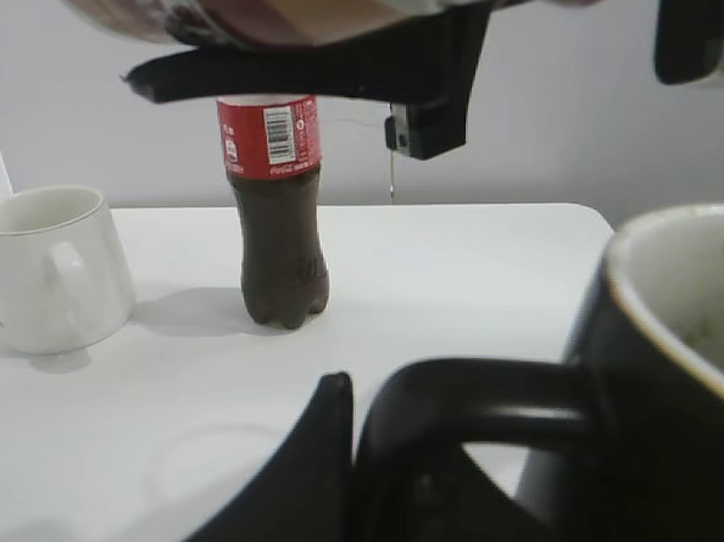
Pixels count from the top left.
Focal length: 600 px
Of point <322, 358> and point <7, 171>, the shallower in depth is point <322, 358>.
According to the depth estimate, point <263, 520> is 70mm from the camera.
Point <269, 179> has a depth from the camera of 361mm.
